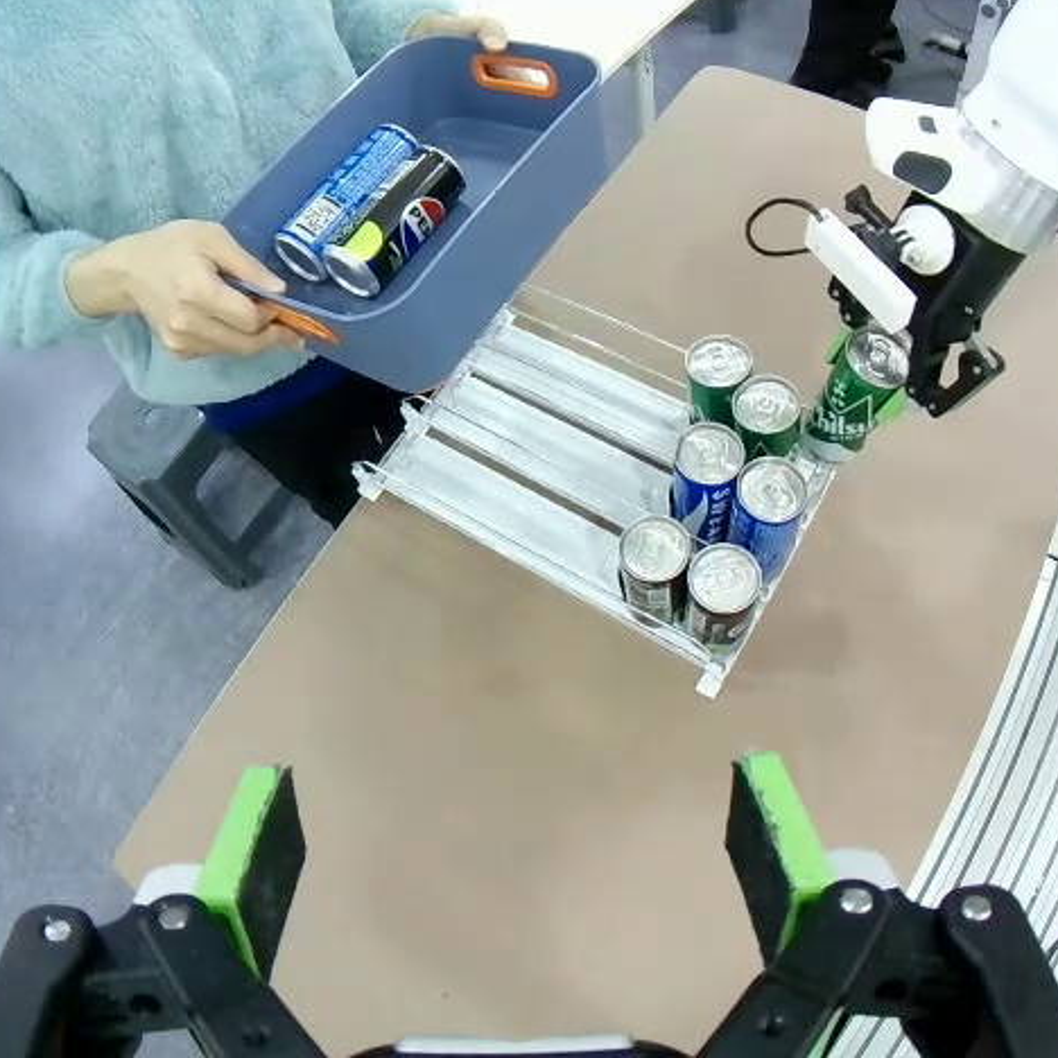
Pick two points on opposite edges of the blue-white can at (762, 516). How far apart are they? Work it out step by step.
True size ≈ 4.7 cm
Endpoints: (735, 512), (800, 523)
Size in the image = √((800 − 735)² + (523 − 512)²) = 66 px
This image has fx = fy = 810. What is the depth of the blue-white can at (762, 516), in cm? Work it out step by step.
Distance from the camera = focal length × true size / size in the image = 810 × 4.7 / 66 = 57.7 cm
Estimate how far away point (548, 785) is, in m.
0.634
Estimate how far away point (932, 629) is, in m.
0.632
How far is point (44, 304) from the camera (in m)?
0.524
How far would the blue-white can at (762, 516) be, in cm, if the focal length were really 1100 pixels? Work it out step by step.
Distance from the camera = focal length × true size / size in the image = 1100 × 4.7 / 66 = 78.3 cm
